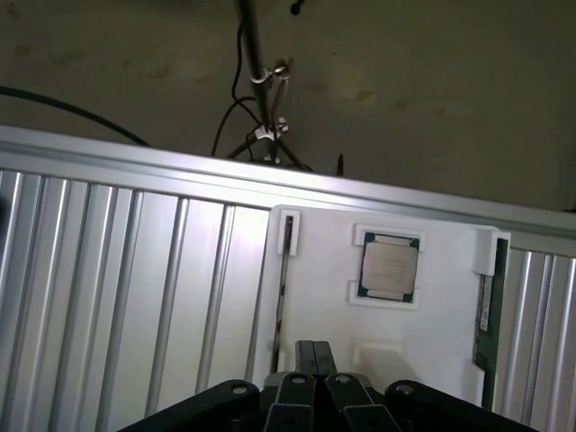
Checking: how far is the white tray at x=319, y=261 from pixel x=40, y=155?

~254 millimeters

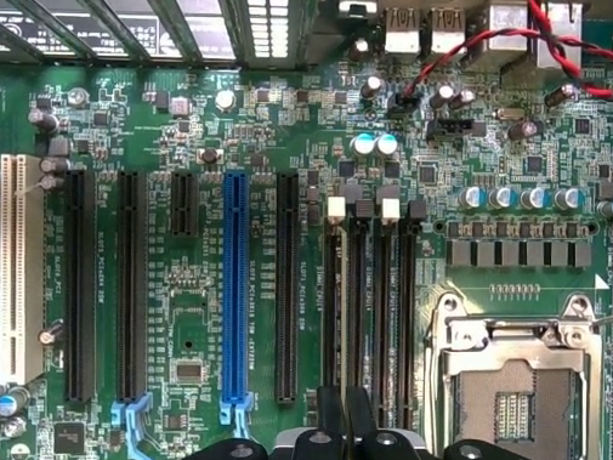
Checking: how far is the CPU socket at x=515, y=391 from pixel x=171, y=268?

~152 millimeters

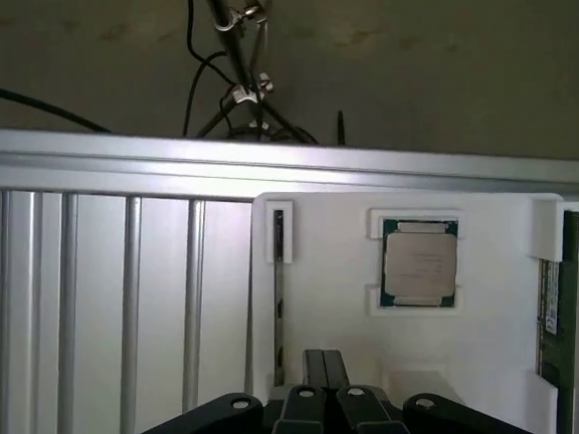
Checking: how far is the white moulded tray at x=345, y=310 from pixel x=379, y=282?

~27 millimeters

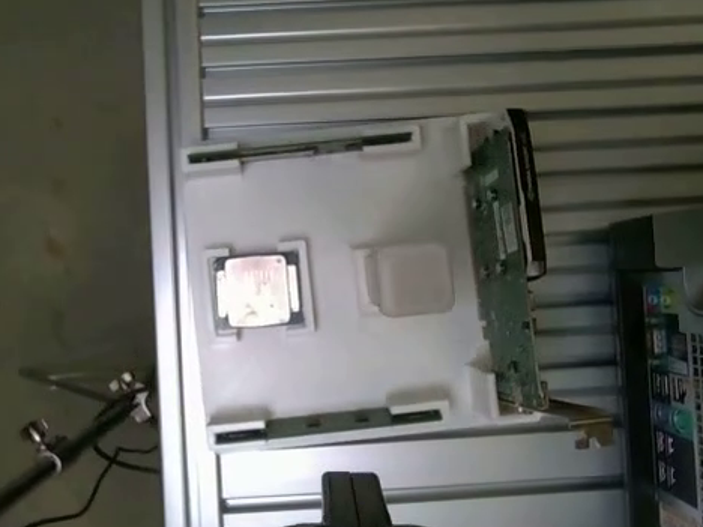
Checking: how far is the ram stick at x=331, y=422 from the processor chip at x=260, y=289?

~92 millimeters

